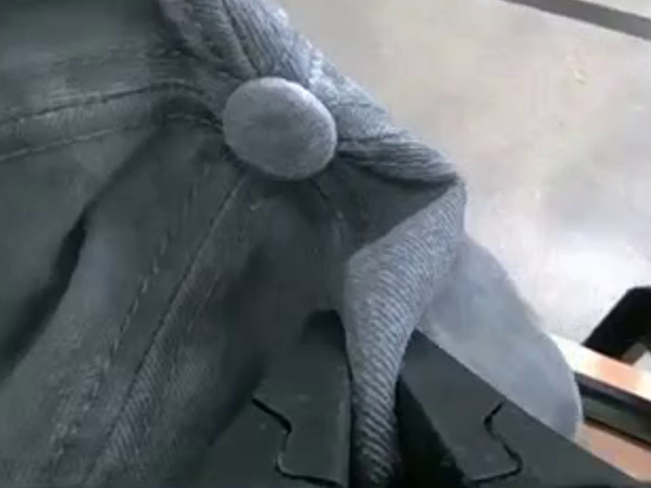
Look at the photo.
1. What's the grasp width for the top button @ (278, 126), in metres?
About 0.017 metres
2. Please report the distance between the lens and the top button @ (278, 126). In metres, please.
About 0.100 metres
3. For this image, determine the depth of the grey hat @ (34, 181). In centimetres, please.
About 10.0 centimetres
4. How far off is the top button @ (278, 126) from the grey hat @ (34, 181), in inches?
About 1.4 inches
